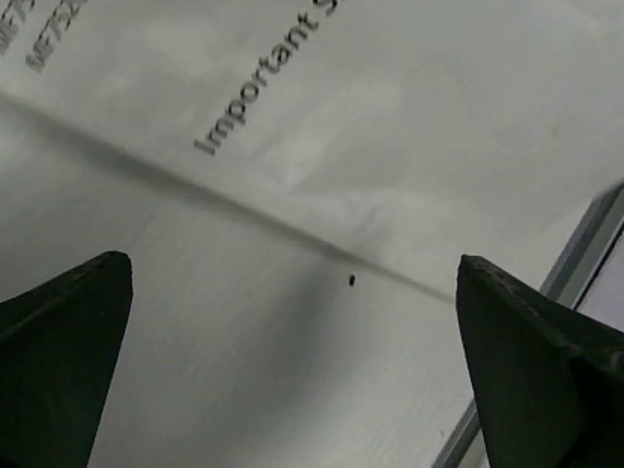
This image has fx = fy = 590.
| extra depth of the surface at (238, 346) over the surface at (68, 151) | 1.6 inches |
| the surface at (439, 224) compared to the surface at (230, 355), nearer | The surface at (230, 355) |
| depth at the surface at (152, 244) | 7.3 inches |
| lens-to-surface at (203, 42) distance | 7.2 inches |
